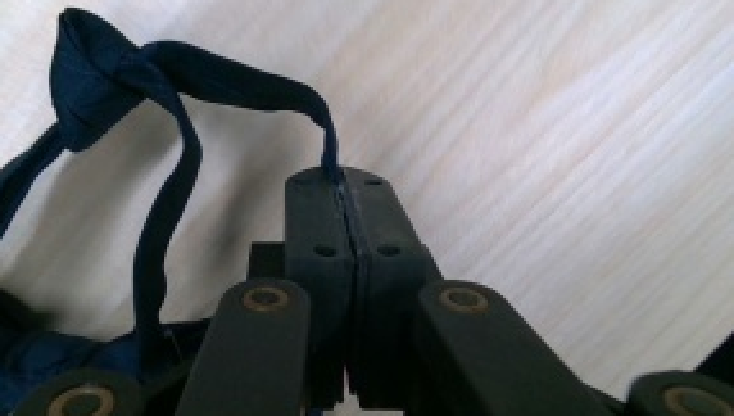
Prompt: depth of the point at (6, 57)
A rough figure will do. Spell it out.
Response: twelve centimetres

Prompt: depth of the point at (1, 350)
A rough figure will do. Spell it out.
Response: eleven centimetres

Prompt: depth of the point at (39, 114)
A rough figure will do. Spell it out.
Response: twelve centimetres

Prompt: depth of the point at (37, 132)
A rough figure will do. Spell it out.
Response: twelve centimetres

